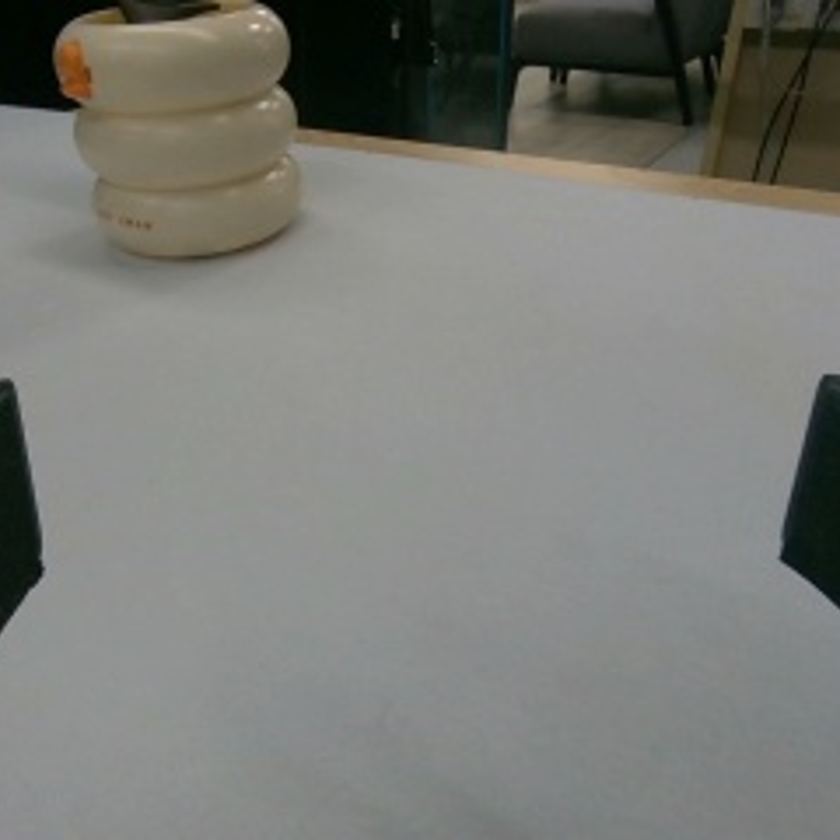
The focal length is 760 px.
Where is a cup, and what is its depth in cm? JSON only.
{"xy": [183, 134], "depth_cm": 32.0}
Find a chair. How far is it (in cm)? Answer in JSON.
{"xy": [607, 43], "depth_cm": 292.9}
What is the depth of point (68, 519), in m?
0.212
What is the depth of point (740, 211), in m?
0.371
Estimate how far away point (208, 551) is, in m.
0.198
